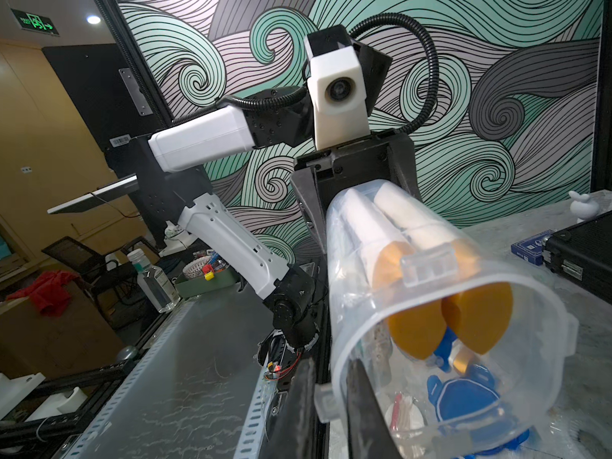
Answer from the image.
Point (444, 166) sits 0.66 meters from the camera.
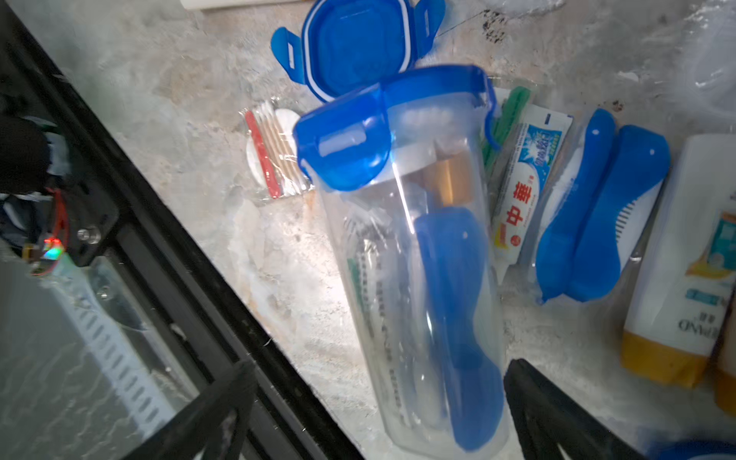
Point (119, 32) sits 0.25 meters from the camera.
